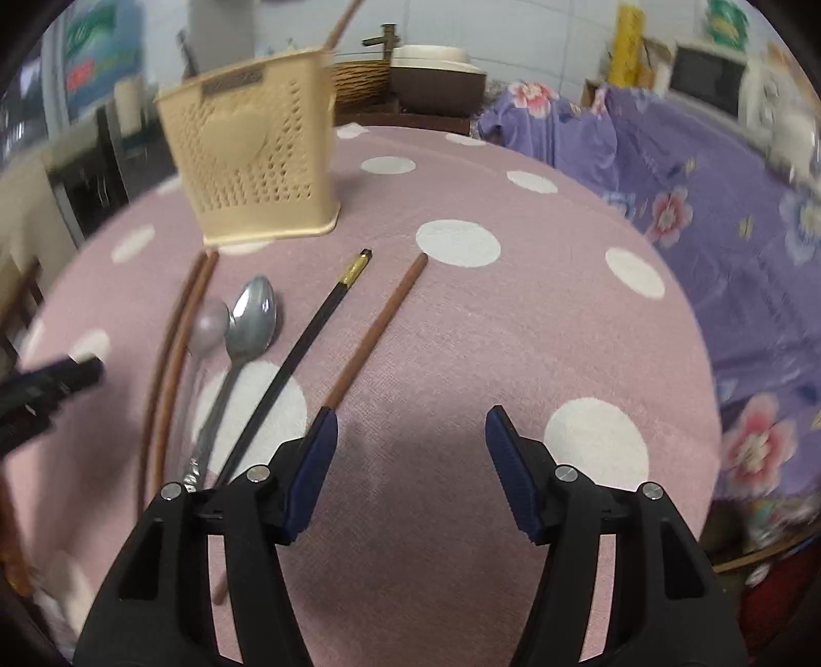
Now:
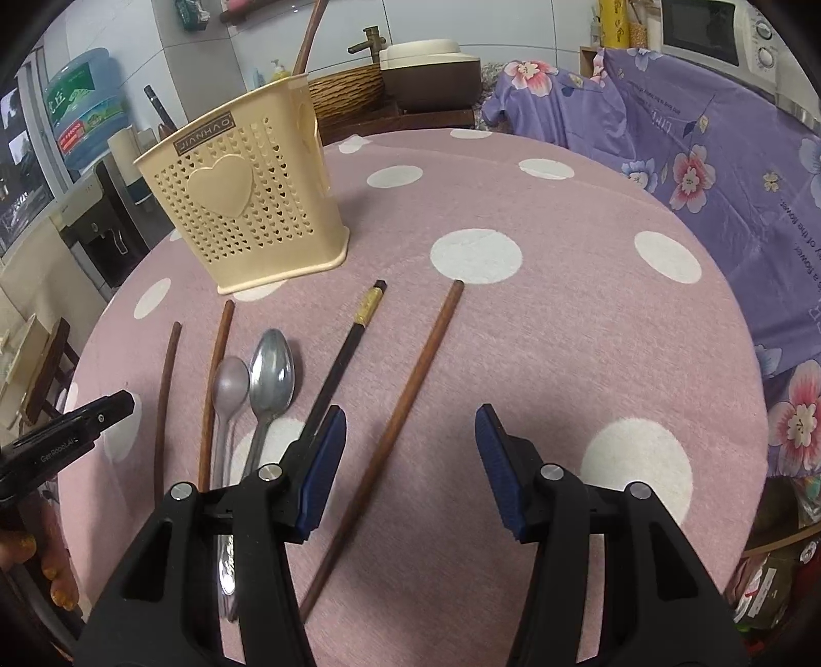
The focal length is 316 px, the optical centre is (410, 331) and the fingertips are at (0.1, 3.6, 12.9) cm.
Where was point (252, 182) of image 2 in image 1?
[265, 139]
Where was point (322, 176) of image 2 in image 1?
[327, 148]
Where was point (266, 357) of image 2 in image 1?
[250, 301]
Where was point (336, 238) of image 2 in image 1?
[328, 209]
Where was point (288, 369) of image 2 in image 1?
[271, 314]
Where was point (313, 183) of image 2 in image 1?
[320, 151]
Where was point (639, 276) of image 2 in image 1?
[606, 284]
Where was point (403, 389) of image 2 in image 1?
[379, 344]
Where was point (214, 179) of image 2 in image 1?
[229, 129]
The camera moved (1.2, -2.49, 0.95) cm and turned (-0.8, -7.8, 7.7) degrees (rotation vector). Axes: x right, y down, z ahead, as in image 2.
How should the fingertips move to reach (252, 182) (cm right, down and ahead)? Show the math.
Match in image 1: (265, 139)
Lens distortion: too large to triangulate
Estimated depth ≈ 18.3 cm
Right of the camera ≈ -11.0 cm
Down from the camera ≈ -10.4 cm
Offset = (right, down, depth) - fingertips = (-11.0, -10.4, 18.3) - (0.1, 3.6, 12.9) = (-11.1, -14.0, 5.4) cm
Would the fingertips close on that exact spot? no
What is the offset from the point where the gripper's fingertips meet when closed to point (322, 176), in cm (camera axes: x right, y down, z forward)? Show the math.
Match in image 1: (327, 148)
Lens distortion: too large to triangulate
Estimated depth ≈ 21.5 cm
Right of the camera ≈ -6.8 cm
Down from the camera ≈ -11.9 cm
Offset = (right, down, depth) - fingertips = (-6.8, -11.9, 21.5) - (0.1, 3.6, 12.9) = (-6.9, -15.5, 8.6) cm
Would the fingertips close on that exact spot? no
